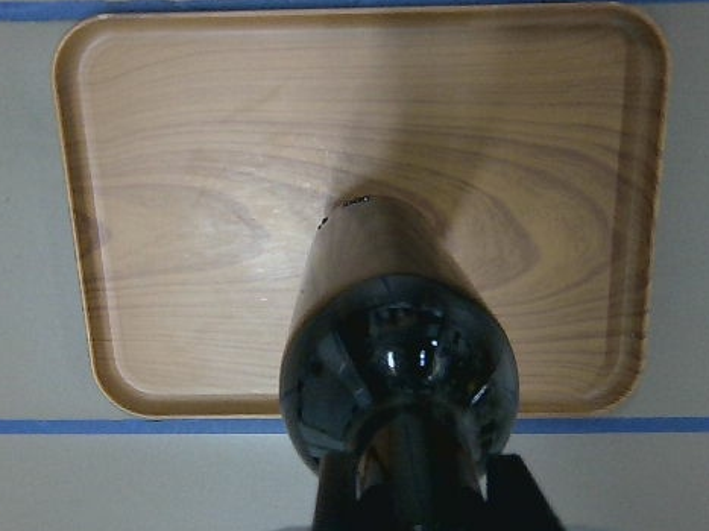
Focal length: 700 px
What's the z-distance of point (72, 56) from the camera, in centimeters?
About 36.1 cm from the camera.
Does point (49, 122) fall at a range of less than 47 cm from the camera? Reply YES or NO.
YES
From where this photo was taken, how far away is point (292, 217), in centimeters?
Roughly 38.2 cm from the viewpoint.
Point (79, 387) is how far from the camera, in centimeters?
Around 42.2 cm.
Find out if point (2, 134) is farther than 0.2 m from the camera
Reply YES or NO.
YES
